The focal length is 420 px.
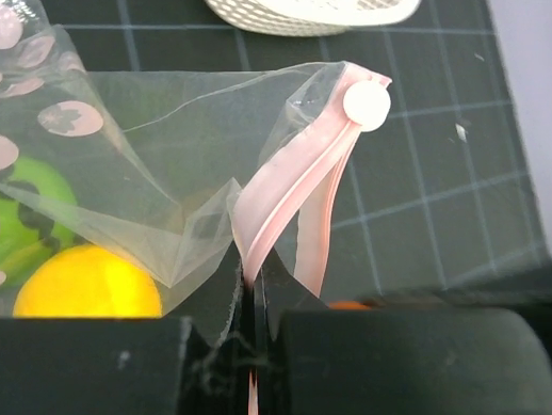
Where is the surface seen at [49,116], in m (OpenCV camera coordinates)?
(-0.180, -0.072, 0.323)

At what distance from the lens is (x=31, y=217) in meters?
0.307

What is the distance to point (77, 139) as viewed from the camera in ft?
1.085

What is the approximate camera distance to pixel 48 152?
1.052ft

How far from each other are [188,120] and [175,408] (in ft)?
1.200

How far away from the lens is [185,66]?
37.7cm

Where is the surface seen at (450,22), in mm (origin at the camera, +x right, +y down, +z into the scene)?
(244, -259, 584)

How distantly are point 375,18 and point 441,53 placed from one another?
8.98 inches

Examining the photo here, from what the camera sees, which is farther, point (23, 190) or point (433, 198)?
point (433, 198)

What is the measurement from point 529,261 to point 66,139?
2.052ft

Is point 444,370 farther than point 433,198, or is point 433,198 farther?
point 433,198

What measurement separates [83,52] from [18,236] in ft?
0.508

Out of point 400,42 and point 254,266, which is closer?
point 254,266

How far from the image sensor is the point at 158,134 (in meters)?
0.364

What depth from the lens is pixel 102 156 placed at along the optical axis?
1.108 feet

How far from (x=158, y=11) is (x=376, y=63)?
0.865 feet

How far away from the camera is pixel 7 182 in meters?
0.304

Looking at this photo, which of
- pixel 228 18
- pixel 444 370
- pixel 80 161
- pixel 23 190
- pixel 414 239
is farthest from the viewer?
pixel 414 239

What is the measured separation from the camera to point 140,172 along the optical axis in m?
0.350

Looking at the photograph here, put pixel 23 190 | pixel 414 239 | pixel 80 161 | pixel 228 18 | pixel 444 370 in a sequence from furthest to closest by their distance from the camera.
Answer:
pixel 414 239
pixel 228 18
pixel 80 161
pixel 23 190
pixel 444 370

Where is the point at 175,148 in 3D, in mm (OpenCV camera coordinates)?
(-90, -52, 370)

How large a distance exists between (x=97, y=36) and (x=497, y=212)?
54.4 cm

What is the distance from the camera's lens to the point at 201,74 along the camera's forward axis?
0.385m
